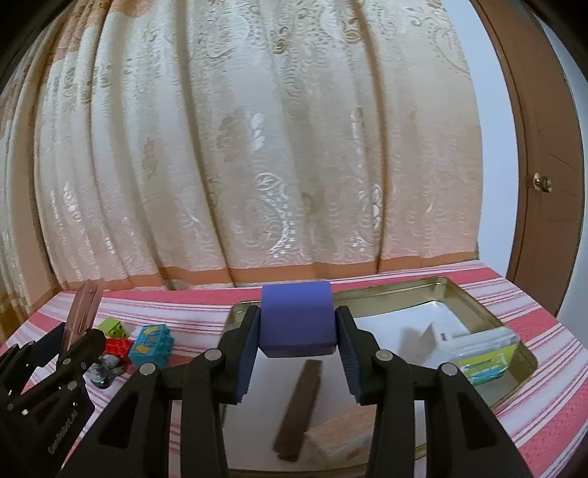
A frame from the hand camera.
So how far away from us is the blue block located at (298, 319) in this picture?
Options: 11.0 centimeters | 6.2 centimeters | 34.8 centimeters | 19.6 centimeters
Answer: 11.0 centimeters
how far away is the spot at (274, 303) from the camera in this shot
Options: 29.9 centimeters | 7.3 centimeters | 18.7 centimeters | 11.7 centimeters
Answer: 11.7 centimeters
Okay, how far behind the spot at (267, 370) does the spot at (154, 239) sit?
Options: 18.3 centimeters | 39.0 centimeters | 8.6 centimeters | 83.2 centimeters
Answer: 18.3 centimeters
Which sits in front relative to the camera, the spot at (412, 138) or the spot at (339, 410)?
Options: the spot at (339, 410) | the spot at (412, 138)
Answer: the spot at (339, 410)
